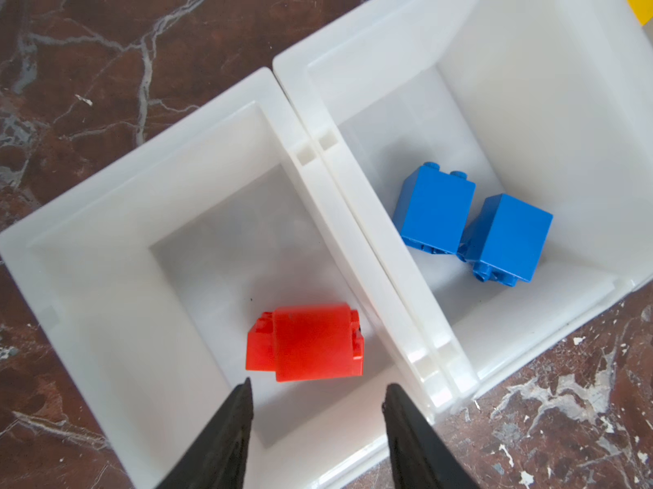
Between the point at (117, 64) and the white container near (98, 262), what's the distance? (in centimetres) A rough figure will do. Tell me briefly.
Answer:
13 centimetres or so.
I'd like to know the distance between the point at (600, 377) and the point at (173, 437). (in centimetres) A rough figure will do. Tell me briefly.
Answer:
It's about 27 centimetres.
distance camera the white container near (98, 262)
(in centimetres) A rough figure will do. Tell me briefly.
Answer:
The camera is 13 centimetres from the white container near (98, 262).
Depth to the point at (4, 32), please. (in centimetres) A rough figure will do. Tell me briefly.
Answer:
Maybe 17 centimetres.
